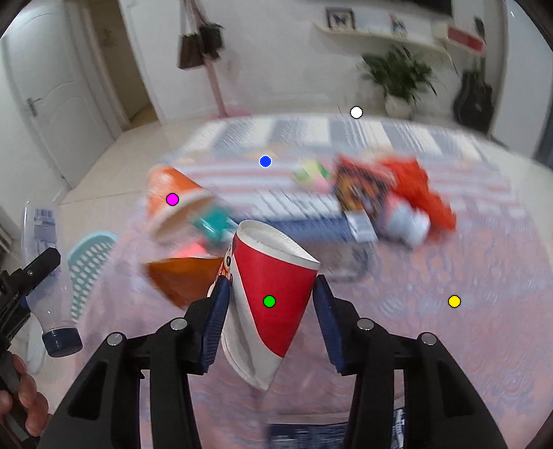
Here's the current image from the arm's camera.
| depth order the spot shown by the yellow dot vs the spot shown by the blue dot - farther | the spot shown by the blue dot |
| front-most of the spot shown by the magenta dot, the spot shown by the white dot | the spot shown by the magenta dot |
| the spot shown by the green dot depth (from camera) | 101 mm |
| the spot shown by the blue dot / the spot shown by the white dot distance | 1316 mm |
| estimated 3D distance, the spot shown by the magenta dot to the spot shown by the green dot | 209 mm |
